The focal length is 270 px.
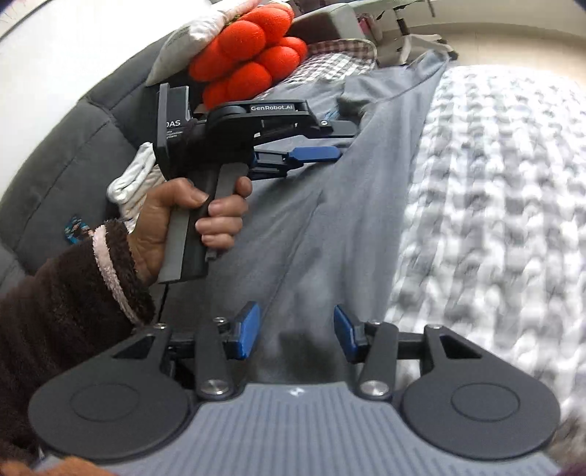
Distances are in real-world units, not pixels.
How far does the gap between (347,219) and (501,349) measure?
0.531ft

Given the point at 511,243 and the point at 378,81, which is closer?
the point at 511,243

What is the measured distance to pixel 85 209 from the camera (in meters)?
0.66

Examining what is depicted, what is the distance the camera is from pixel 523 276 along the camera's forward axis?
0.13 meters

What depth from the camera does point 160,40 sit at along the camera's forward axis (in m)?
0.82

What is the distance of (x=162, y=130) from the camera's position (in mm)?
194

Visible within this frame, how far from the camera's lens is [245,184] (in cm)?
23.8

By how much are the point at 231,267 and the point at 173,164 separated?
118 millimetres

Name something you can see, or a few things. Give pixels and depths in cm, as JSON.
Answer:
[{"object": "white-and-grey textured bedspread", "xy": [494, 220], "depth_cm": 16.1}]

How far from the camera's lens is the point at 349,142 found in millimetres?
298

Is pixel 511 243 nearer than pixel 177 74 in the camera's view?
Yes

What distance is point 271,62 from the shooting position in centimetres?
63.0

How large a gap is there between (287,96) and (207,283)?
1.294 ft

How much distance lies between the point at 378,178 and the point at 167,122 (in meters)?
0.20

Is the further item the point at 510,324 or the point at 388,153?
the point at 388,153

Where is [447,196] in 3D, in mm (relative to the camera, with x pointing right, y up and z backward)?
(125, 38, -195)

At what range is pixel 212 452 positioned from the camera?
0.117ft

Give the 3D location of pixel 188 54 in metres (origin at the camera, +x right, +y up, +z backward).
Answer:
(-0.302, 0.540, -0.598)
